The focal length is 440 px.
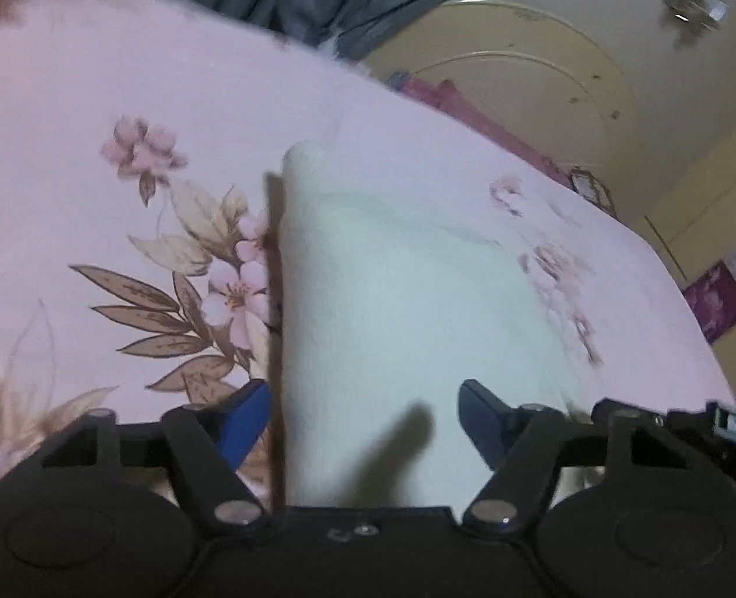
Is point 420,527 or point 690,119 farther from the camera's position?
point 690,119

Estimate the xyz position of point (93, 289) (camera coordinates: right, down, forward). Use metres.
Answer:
(-0.110, -0.003, 0.149)

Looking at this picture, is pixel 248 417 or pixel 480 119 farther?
pixel 480 119

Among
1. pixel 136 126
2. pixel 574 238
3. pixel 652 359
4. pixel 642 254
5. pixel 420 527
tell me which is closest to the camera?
pixel 420 527

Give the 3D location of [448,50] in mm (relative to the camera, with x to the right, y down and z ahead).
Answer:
(310, -951, 1451)

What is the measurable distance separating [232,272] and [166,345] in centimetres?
5.3

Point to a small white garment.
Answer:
(394, 310)

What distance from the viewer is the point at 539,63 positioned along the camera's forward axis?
152.7 centimetres

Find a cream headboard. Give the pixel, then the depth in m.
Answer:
(524, 70), 1.549 m

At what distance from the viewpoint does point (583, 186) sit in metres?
2.035

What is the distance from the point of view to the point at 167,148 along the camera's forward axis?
0.713 ft

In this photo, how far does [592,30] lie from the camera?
1414mm

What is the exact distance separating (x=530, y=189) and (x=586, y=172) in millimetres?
1840

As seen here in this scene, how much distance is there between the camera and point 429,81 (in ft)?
5.103

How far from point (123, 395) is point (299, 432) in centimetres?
6.5

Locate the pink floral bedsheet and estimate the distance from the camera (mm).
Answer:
[56, 135], 173 mm

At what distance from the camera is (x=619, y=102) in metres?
1.711

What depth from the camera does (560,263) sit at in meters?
0.463

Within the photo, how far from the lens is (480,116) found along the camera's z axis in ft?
5.353

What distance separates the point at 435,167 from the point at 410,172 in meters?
0.050
